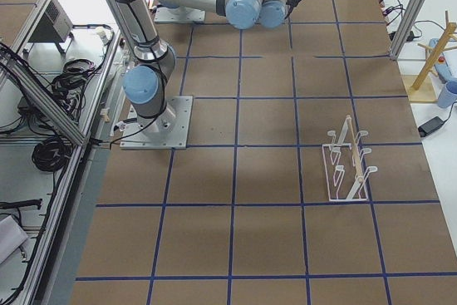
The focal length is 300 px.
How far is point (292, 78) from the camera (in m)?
1.351
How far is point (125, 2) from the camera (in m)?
0.892
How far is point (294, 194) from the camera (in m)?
1.079
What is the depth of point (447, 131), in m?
1.297
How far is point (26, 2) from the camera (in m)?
1.581
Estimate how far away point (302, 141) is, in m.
1.188
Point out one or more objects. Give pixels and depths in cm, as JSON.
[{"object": "white wire cup rack", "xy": [346, 179], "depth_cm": 110.5}, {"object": "grey control box", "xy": [56, 26], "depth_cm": 220.4}, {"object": "black power adapter", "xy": [434, 123], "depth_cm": 129.5}, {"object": "wooden mug tree stand", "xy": [423, 86], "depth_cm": 140.3}, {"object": "blue cup on desk", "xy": [451, 91], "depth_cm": 130.1}, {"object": "black coiled cable", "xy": [51, 154], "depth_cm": 198.7}]
